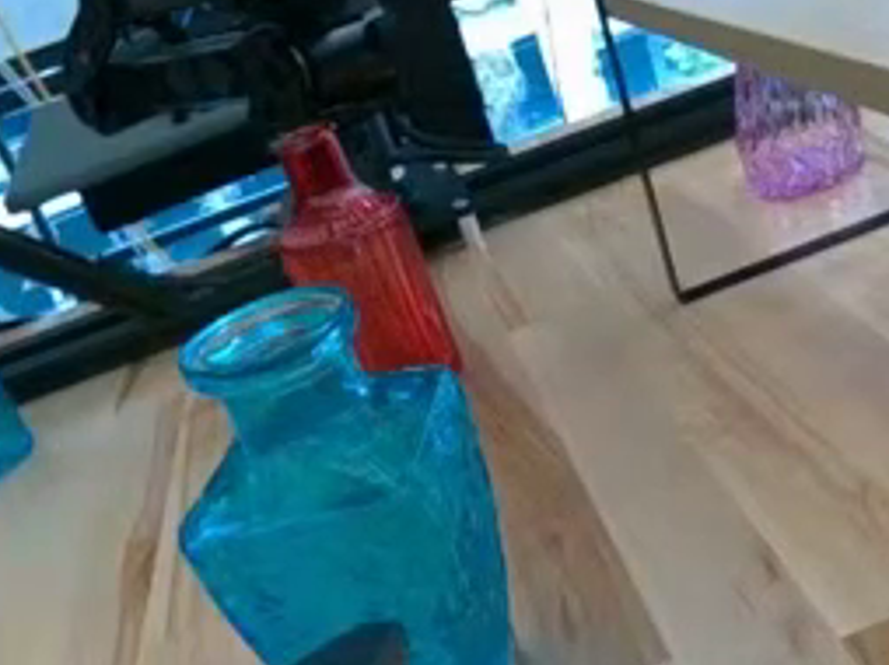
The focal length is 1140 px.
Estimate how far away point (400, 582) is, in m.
0.292
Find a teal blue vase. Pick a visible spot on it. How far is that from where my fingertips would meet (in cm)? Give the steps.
Where the fingertips would meet: at (695, 664), depth ≈ 10.9 cm
Teal blue vase: at (341, 537), depth ≈ 28.3 cm
Forward = object depth - fingertip depth = 28.3 - 10.9 = 17.4 cm
Right of the fingertips ≈ -7.1 cm
Down from the fingertips ≈ -0.2 cm
Total distance = sqrt(forward^2 + right^2 + down^2) = sqrt(17.4^2 + (-7.1)^2 + (-0.2)^2) = 18.8 cm
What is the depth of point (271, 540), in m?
0.282
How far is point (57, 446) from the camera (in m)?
0.628
